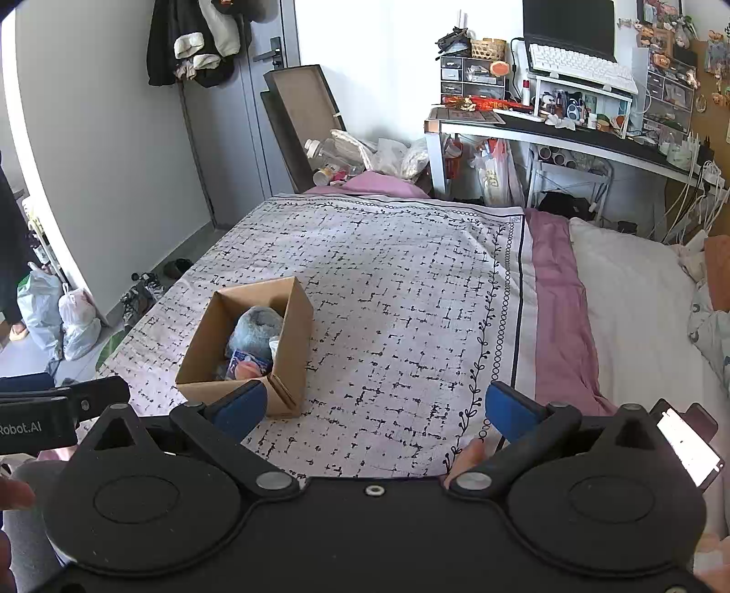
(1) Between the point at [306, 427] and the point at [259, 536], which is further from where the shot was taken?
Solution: the point at [306, 427]
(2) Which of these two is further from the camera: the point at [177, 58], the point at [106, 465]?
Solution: the point at [177, 58]
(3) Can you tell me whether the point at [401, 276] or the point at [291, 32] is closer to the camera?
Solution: the point at [401, 276]
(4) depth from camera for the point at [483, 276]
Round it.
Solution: 63 cm
